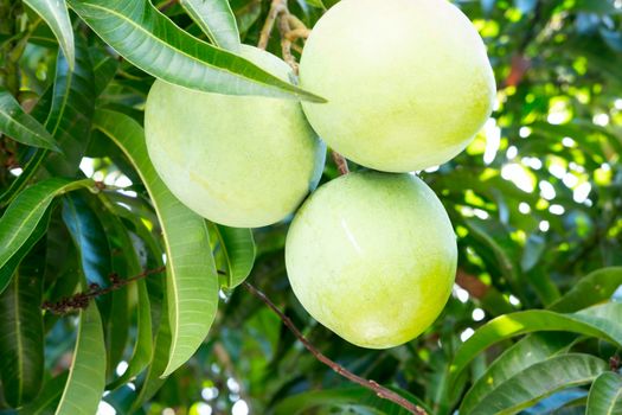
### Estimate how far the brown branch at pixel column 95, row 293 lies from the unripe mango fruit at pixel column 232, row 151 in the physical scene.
approx 16.9cm

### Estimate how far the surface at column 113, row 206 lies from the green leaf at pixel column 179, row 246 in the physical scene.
approx 14.2cm

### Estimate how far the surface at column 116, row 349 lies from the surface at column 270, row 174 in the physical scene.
approx 27.6cm

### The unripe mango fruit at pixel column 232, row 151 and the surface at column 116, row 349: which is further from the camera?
The surface at column 116, row 349 is the farther one.

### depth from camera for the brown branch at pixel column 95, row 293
About 75.0cm.

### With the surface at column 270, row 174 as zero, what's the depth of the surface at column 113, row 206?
Something like 16.0cm.

